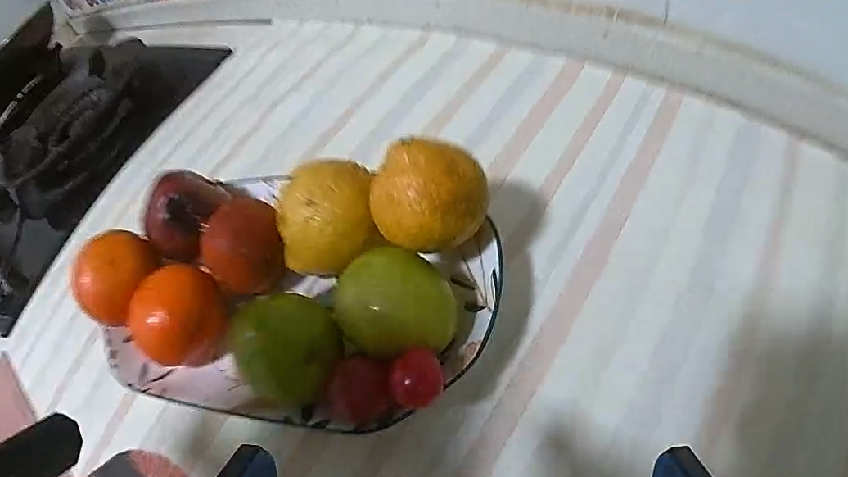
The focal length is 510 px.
<question>Distance from the small red fruit located at (413, 374) to the brownish-orange fruit located at (113, 263) in centimeters?</question>
<answer>21.2</answer>
<question>How wide is the small red fruit located at (413, 374) where the fingers would close on it in centimeters?</question>
<answer>2.3</answer>
<question>Seen from the camera, which is farther off, the oval patterned plate located at (472, 267) or the small red fruit located at (413, 374)?</question>
<answer>oval patterned plate</answer>
